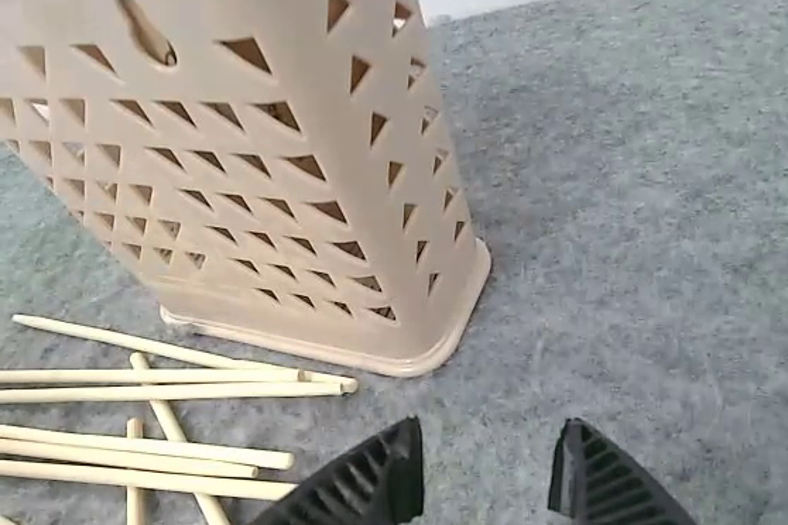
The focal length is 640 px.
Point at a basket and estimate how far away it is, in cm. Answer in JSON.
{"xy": [284, 165], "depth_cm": 16.4}
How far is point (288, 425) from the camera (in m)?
0.228
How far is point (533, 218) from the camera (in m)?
0.266
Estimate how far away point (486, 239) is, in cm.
26.5
